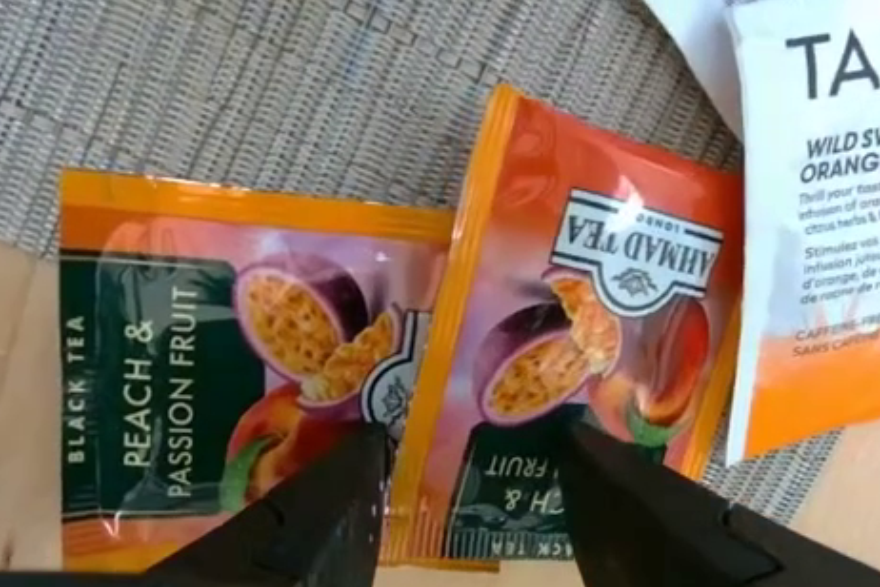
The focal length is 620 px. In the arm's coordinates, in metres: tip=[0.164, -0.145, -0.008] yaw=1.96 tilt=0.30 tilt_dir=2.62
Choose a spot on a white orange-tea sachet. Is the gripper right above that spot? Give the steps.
White orange-tea sachet: at (875, 202)
Spot straight below the gripper: (452, 449)
Gap right in the image ≈ 0.076 m
Gap up in the image ≈ 0.042 m
Image right, in the arm's axes = (cos(yaw), sin(yaw)) = (cos(1.96), sin(1.96)) = (-0.379, 0.925)
Image up, in the arm's axes = (-sin(yaw), cos(yaw)) = (-0.925, -0.379)
Move = gap right × image right + gap up × image up = 0.076 × (-0.379, 0.925) + 0.042 × (-0.925, -0.379) = (-0.068, 0.054) m
New position = tip + move = (0.164, -0.145) + (-0.068, 0.054) = (0.096, -0.091) m
Length of the move = √((-0.068)² + 0.054²) = 0.087 m
Lined up (within 0.02 m)? 0.087 ≥ 0.02, so no
